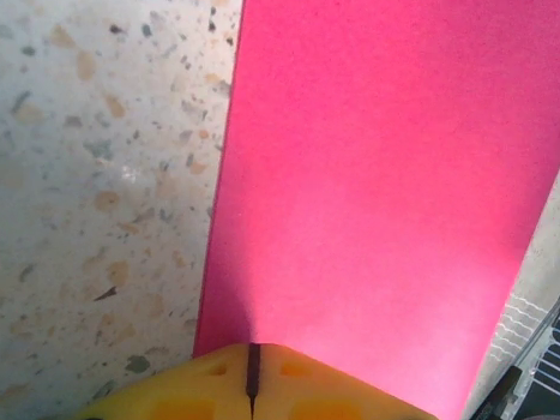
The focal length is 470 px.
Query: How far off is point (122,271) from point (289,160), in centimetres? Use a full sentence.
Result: The distance of point (289,160) from point (122,271) is about 3.1cm.
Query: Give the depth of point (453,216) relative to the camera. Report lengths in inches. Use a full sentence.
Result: Seen from the camera, point (453,216) lies at a depth of 4.9in.
